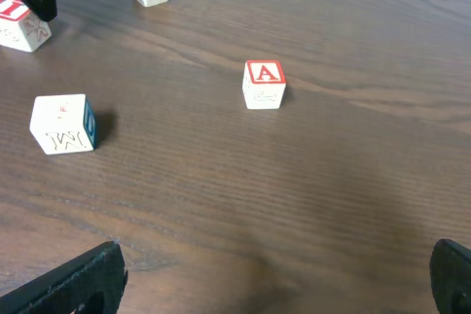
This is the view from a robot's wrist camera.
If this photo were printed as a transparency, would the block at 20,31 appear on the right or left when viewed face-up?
left
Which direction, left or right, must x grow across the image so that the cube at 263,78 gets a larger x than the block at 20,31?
right
